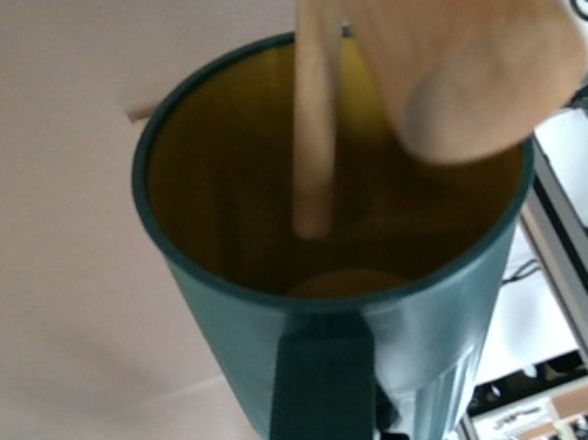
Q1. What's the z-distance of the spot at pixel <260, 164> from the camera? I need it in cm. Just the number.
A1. 16.8

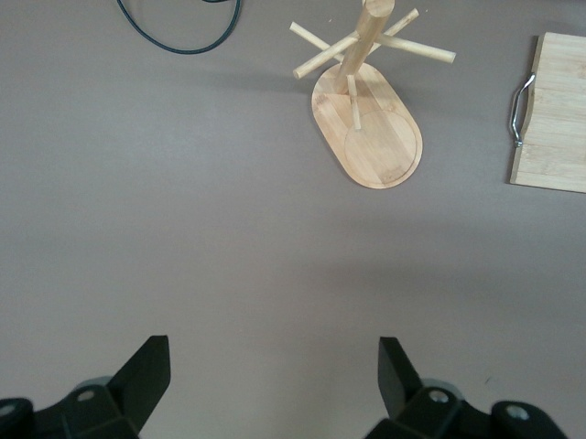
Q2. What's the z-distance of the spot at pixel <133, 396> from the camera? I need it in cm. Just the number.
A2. 11.9

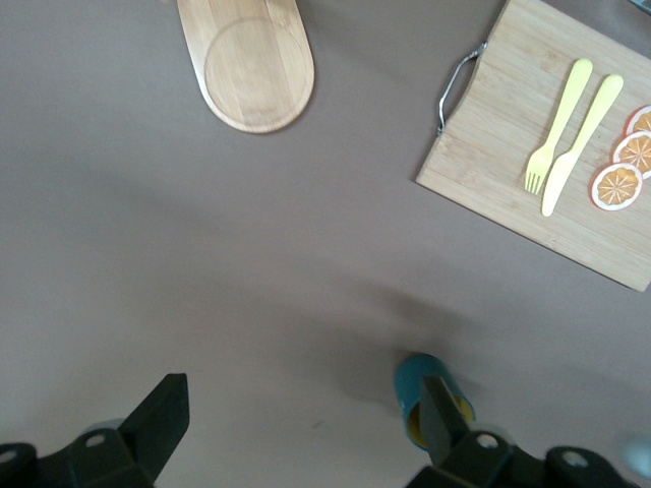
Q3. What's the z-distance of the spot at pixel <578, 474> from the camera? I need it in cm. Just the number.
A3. 9.0

